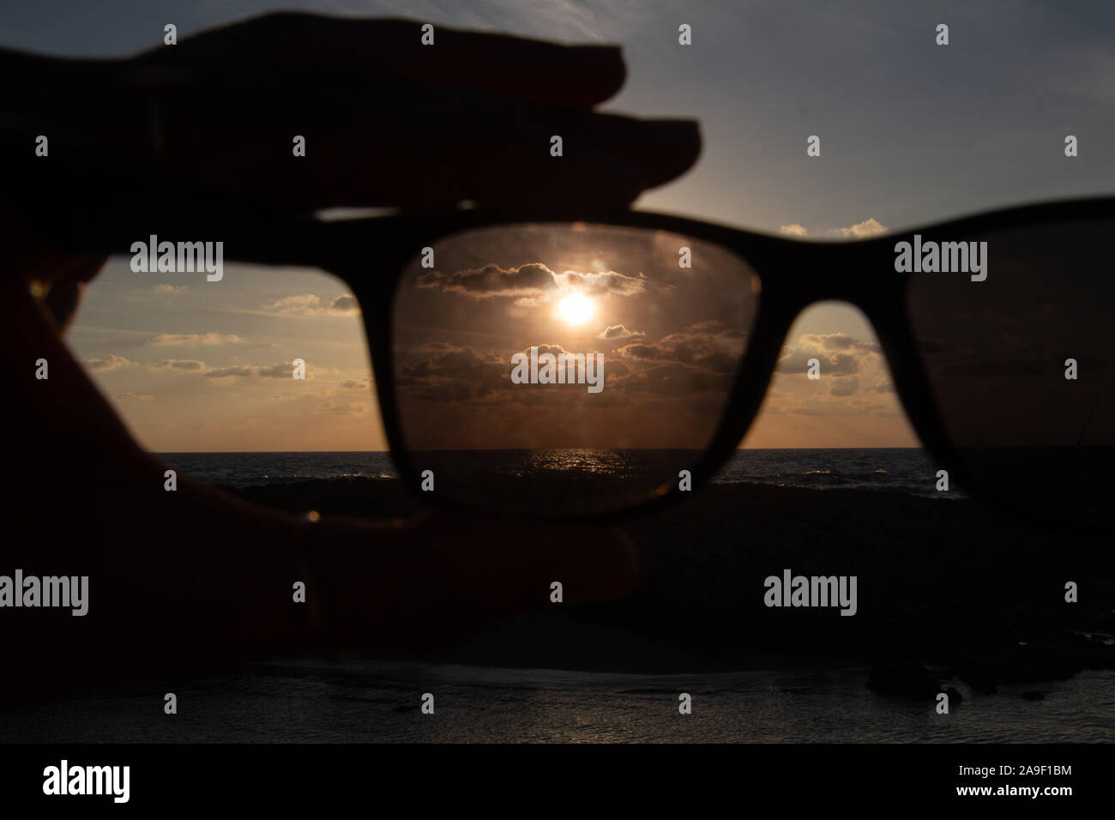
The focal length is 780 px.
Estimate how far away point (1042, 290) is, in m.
0.137
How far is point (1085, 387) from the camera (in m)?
0.143
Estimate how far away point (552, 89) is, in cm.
8.5
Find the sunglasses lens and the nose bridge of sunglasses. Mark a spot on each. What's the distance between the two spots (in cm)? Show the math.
Sunglasses lens: at (565, 364), depth ≈ 11.3 cm
Nose bridge of sunglasses: at (828, 275), depth ≈ 11.4 cm
Difference across the image ≈ 4.1 cm
Depth difference = 11.4 − 11.3 = 0.1 cm
Distance = √(difference across the image² + depth difference²) = √(4.1² + 0.1²) = 4.1 cm
